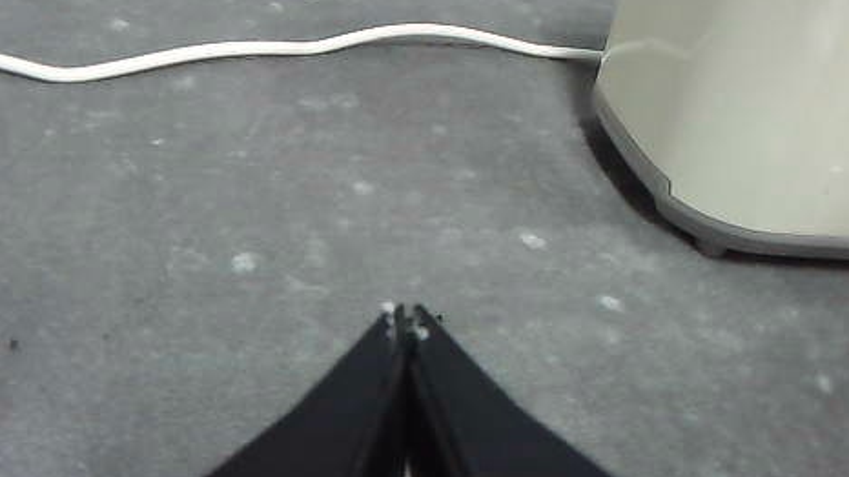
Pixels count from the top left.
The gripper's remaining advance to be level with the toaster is 19 cm.
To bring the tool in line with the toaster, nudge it right.
